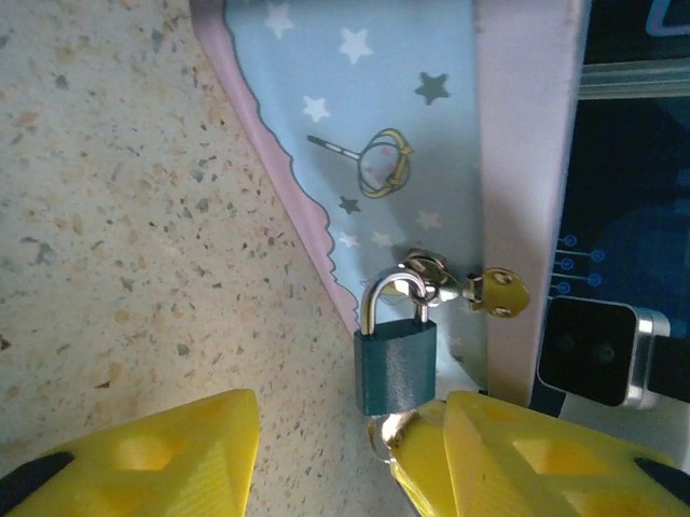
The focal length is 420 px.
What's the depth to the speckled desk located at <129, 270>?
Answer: about 8.6 cm
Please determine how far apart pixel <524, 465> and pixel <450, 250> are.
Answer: about 5.7 cm
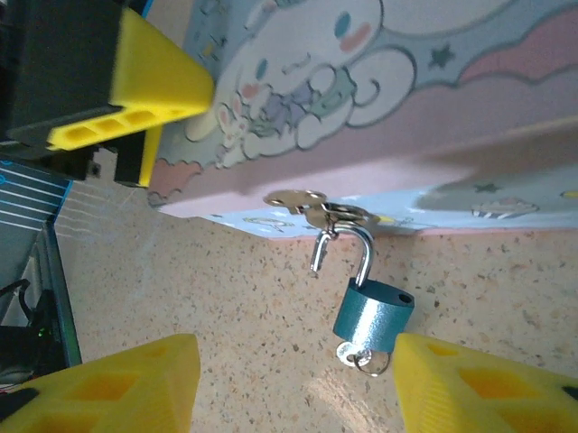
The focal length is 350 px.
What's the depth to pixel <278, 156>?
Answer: about 10.5 cm
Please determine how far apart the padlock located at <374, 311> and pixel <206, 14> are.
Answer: about 15.7 cm
